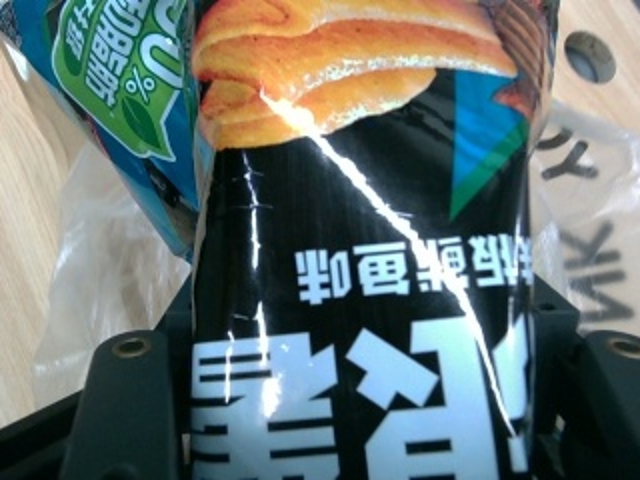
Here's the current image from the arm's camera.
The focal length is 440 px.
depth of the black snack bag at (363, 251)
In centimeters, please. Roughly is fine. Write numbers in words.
six centimetres
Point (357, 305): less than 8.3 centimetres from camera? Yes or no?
yes
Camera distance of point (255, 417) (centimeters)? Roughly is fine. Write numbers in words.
six centimetres
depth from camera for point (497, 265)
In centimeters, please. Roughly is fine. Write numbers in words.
six centimetres
